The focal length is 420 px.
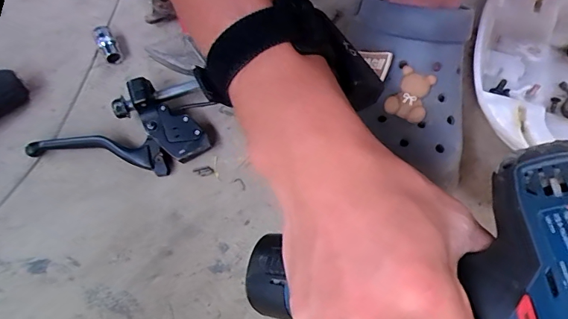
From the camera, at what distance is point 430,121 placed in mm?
351

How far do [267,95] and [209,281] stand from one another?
21.4cm

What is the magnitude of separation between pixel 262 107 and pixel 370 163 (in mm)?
58

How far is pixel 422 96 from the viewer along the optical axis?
348 mm

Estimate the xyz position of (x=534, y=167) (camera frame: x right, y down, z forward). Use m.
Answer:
(0.117, 0.004, 0.197)

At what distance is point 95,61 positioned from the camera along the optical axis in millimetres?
442

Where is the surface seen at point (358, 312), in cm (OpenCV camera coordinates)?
(3.0, 6.1, 16.8)

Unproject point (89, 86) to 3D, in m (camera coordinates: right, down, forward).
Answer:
(-0.201, -0.076, 0.438)

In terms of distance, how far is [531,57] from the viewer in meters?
0.421

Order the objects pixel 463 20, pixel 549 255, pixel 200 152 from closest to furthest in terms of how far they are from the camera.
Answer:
pixel 549 255 → pixel 463 20 → pixel 200 152

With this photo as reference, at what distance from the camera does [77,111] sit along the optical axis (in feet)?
1.385

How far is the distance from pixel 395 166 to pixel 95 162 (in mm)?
307

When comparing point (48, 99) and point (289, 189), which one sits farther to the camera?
point (48, 99)

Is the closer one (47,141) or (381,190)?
(381,190)

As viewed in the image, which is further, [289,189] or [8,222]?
[8,222]

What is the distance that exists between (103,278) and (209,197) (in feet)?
0.370

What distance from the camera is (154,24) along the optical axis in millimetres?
457

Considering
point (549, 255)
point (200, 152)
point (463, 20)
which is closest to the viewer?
point (549, 255)

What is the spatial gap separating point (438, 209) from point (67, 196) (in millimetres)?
339

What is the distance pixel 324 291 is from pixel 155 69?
340 mm

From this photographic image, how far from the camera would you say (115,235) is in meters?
0.376

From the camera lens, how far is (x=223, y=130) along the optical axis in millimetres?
415

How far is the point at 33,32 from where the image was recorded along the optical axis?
18.22 inches
